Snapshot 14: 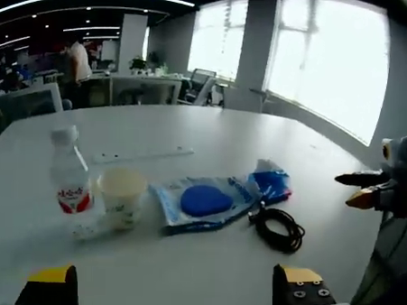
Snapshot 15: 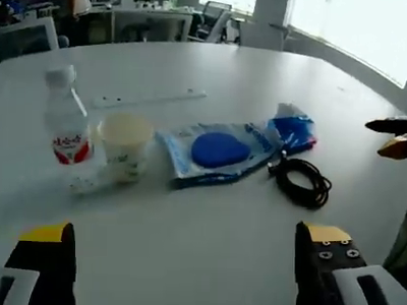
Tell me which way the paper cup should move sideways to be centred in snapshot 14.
right
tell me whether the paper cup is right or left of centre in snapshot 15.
left
